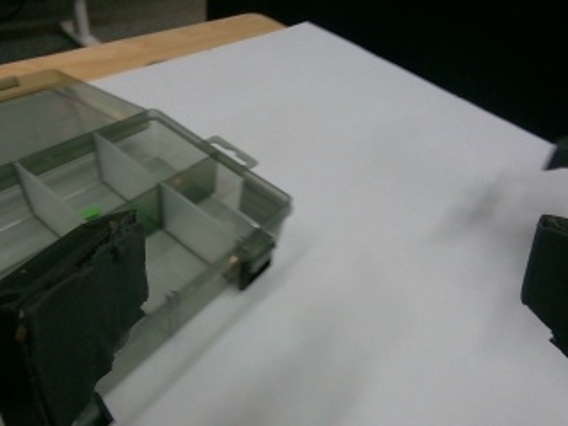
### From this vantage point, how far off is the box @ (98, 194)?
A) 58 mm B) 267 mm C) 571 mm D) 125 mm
B)

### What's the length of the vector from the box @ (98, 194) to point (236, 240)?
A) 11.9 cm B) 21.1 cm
A)

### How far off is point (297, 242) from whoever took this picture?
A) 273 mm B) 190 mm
A)

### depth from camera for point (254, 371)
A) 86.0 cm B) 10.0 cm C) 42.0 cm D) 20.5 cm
D)

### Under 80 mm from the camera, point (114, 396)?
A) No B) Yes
A)

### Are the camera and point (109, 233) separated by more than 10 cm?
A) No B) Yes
A)

